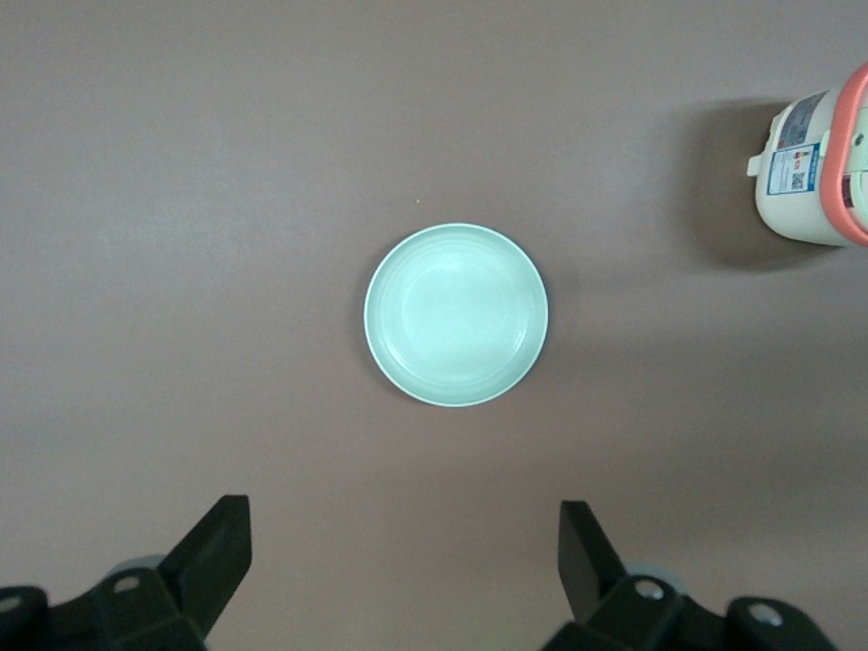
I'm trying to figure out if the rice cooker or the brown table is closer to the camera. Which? the rice cooker
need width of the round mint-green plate around 18.8 centimeters
